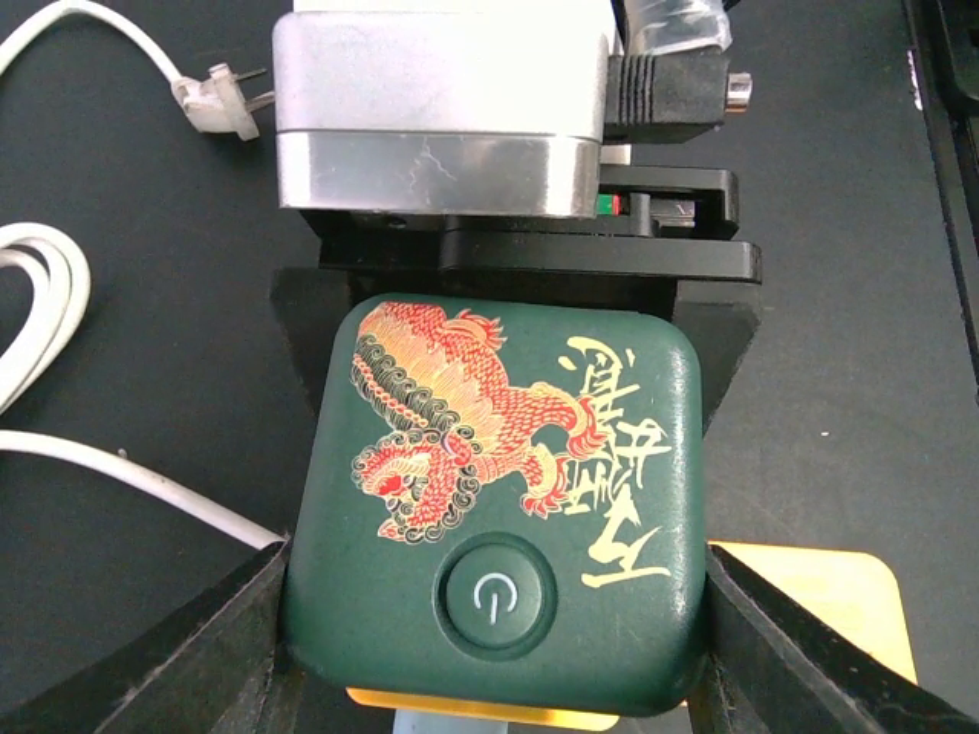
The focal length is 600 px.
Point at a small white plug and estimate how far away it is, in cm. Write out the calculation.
Pixel: (216, 106)
Edge pixels: (173, 92), (262, 107)
Apparent size = √((262 - 173)² + (107 - 92)²) = 90 px
Real size ≈ 4.3 cm
Depth = focal length × real size / apparent size = 600 × 4.3 / 90 = 28.7 cm
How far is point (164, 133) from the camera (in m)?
0.303
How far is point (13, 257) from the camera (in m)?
0.253
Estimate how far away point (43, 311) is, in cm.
24.3
